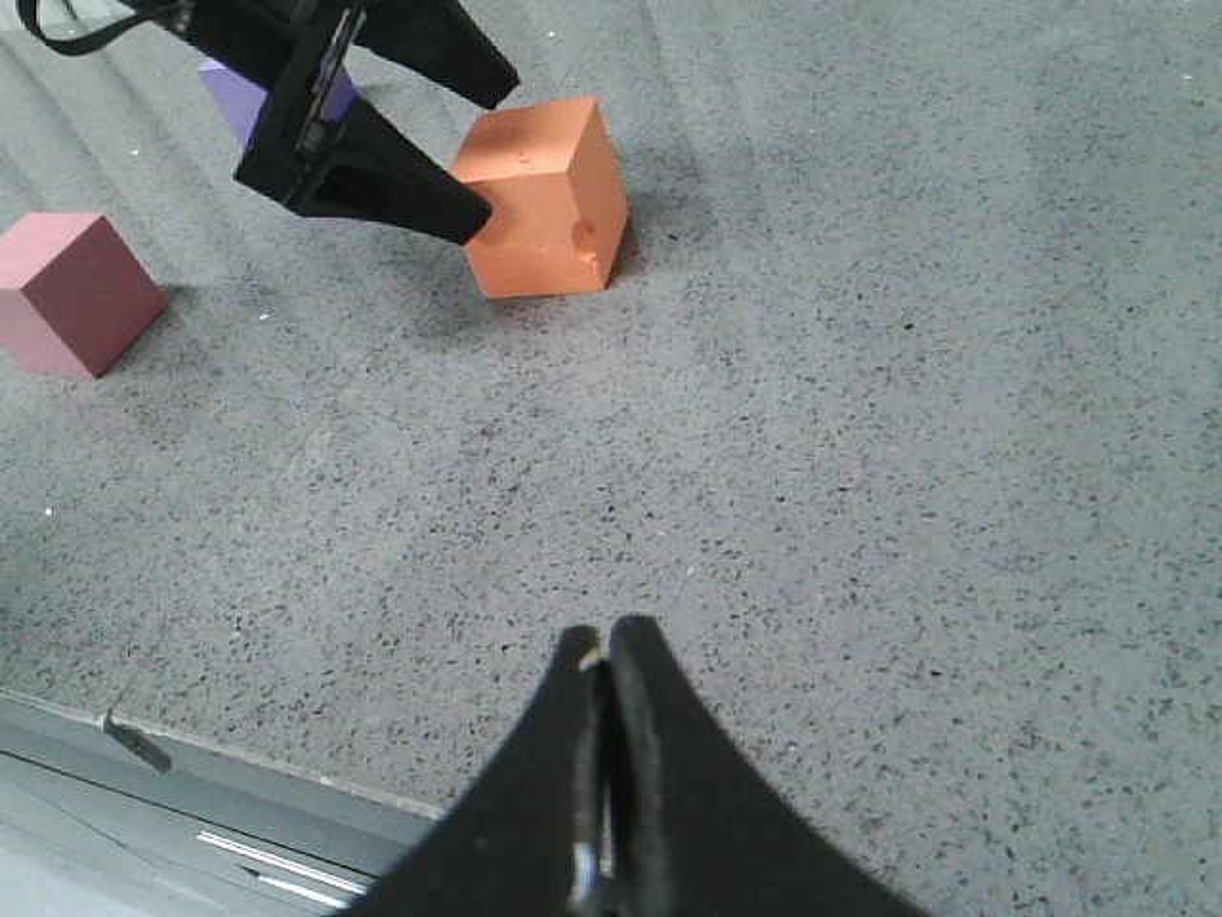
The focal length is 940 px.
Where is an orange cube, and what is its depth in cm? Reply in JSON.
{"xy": [541, 161], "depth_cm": 38.7}
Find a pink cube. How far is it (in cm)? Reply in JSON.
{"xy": [79, 297], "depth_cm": 46.5}
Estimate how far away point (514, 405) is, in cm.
38.3
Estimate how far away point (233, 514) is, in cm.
38.3
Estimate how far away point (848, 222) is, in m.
0.409
